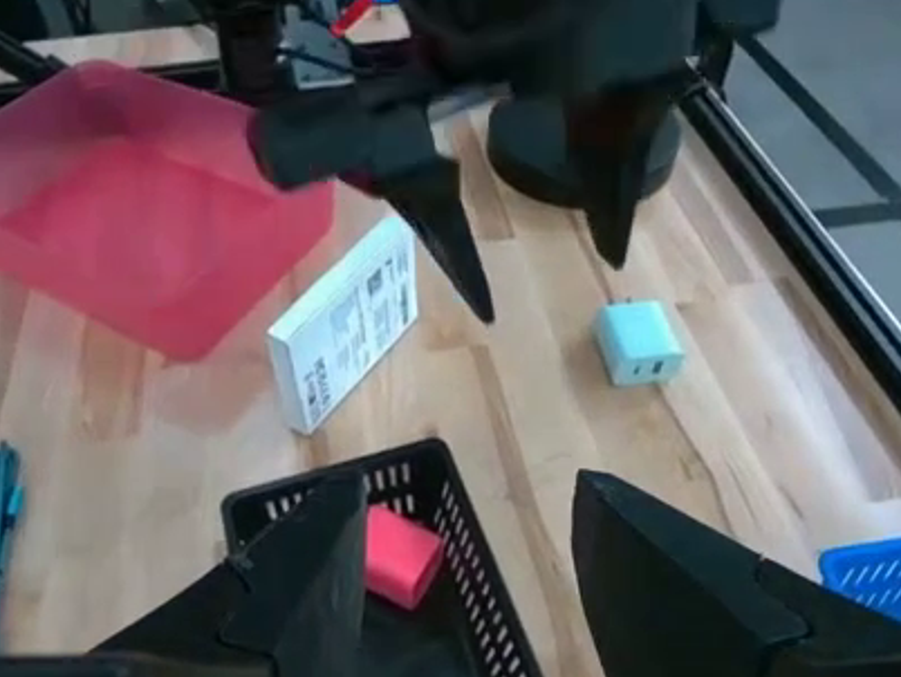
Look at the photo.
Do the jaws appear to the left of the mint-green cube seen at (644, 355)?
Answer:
Yes.
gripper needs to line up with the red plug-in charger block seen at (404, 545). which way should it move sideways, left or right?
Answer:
Left.
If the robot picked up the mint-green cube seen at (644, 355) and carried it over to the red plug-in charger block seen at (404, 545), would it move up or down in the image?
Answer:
Down.
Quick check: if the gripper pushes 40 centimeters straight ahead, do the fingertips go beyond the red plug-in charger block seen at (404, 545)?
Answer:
Yes.
